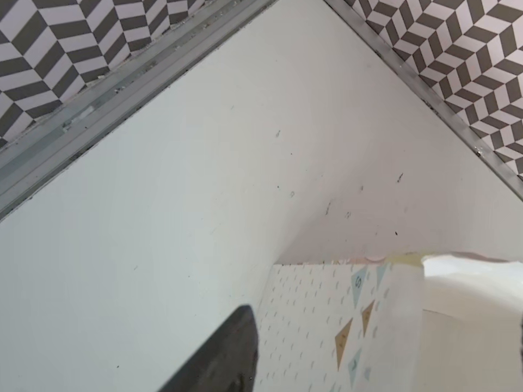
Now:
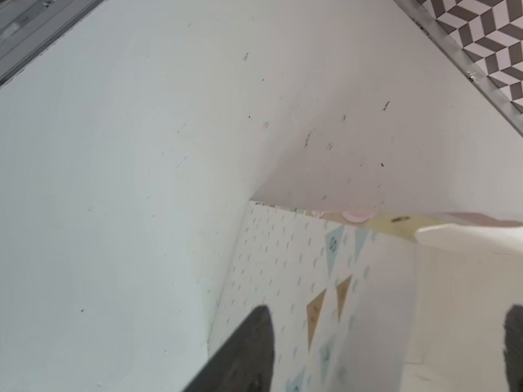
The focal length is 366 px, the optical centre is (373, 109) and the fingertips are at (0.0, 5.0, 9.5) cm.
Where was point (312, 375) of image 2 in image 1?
[339, 384]
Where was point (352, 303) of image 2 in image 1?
[375, 321]
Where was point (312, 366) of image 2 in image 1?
[341, 381]
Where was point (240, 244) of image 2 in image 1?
[266, 303]
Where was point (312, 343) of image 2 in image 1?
[340, 364]
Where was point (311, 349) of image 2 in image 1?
[340, 369]
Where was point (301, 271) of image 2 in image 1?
[329, 311]
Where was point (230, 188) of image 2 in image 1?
[257, 252]
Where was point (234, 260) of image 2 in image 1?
[261, 319]
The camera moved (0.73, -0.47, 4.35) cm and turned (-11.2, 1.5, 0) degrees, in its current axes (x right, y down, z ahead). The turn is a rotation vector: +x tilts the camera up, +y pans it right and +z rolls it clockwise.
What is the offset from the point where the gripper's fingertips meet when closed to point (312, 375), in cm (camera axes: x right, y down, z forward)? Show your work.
Same point in image 1: (339, 384)
Lens distortion: small
Without the rotation = (339, 384) rotated by (11.2, -1.5, 0) degrees = (334, 286)
Parallax in y = 286 - 375 = -89 px
Pixels from centre = 286 - 109 = 177 px
Depth = (focal length * move down - pixels from centre * move ahead) / parallax = (366 * (-0.47) - 177 * 4.35) / (-89) = (-172.02 - 769.95) / (-89) = -941.97 / (-89) = 10.6 cm
Right of the camera ~ -1.8 cm
Down from the camera ~ 7.2 cm
From the fingertips = (right, down, depth) - fingertips = (-1.8, 7.2, 10.6) - (0.0, 5.0, 9.5) = (-1.8, 2.2, 1.1) cm
Is that point where the fingertips would close? no
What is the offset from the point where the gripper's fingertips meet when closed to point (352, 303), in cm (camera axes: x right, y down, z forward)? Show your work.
Same point in image 1: (375, 321)
Lens distortion: small
Without the rotation = (375, 321) rotated by (11.2, -1.5, 0) degrees = (366, 234)
Parallax in y = 234 - 303 = -69 px
Pixels from centre = 234 - 109 = 125 px
Depth = (focal length * move down - pixels from centre * move ahead) / parallax = (366 * (-0.47) - 125 * 4.35) / (-69) = (-172.02 - 543.75) / (-69) = -715.77 / (-69) = 10.4 cm
Right of the camera ~ -0.7 cm
Down from the camera ~ 5.1 cm
From the fingertips = (right, down, depth) - fingertips = (-0.7, 5.1, 10.4) - (0.0, 5.0, 9.5) = (-0.7, 0.1, 0.9) cm
Is that point where the fingertips would close? maybe
